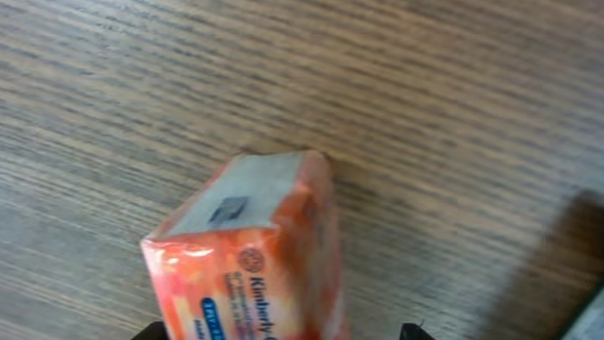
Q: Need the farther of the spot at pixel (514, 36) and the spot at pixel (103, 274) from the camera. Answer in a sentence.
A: Checking the spot at pixel (514, 36) against the spot at pixel (103, 274), the farther from the camera turns out to be the spot at pixel (103, 274).
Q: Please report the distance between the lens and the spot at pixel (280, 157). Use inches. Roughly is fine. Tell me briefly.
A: The depth of the spot at pixel (280, 157) is 4 inches.
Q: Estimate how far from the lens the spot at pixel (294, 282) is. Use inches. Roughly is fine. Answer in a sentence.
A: Along the camera's viewing axis, the spot at pixel (294, 282) is 3 inches out.
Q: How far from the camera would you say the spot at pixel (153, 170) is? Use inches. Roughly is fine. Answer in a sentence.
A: The range from the camera to the spot at pixel (153, 170) is 5 inches.
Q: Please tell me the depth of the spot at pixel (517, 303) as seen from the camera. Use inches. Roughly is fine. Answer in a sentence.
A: The z-distance from the camera to the spot at pixel (517, 303) is 5 inches.
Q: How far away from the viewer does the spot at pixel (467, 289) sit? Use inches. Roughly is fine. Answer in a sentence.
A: The camera is separated from the spot at pixel (467, 289) by 5 inches.
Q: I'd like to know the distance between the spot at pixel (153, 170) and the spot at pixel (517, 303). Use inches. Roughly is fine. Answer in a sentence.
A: The spot at pixel (153, 170) and the spot at pixel (517, 303) sit about 4 inches from each other.
